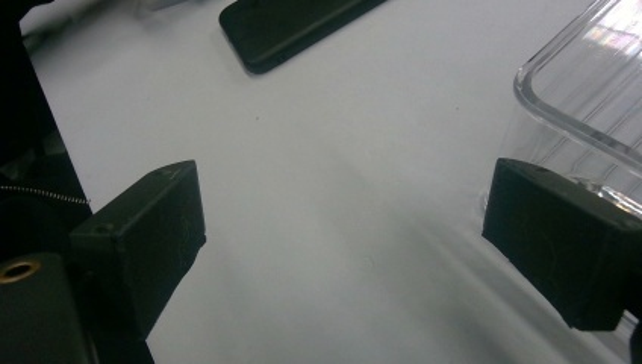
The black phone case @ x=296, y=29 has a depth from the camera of 21.1 centimeters.
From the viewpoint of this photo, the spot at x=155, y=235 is 7.2 centimeters away.
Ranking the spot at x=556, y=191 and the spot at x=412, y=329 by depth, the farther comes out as the spot at x=412, y=329.
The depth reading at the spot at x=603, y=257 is 6.3 centimeters.
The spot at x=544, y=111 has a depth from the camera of 8.1 centimeters.
